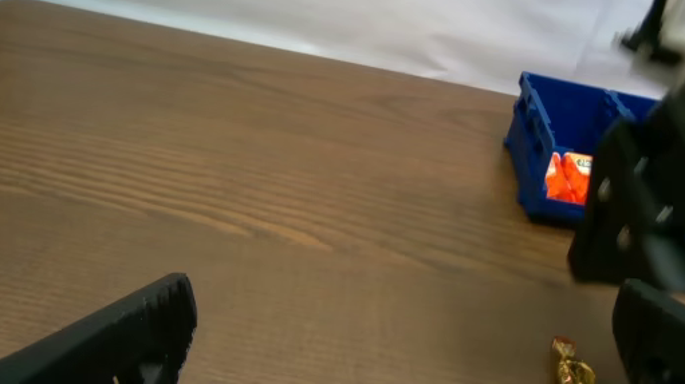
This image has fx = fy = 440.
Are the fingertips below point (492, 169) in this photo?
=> yes
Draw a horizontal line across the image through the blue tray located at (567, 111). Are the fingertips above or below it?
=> below
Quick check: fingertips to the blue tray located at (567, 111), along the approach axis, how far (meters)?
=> about 0.387 m
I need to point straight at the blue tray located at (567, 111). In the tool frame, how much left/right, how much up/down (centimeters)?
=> 16.6 cm right, 10.9 cm down
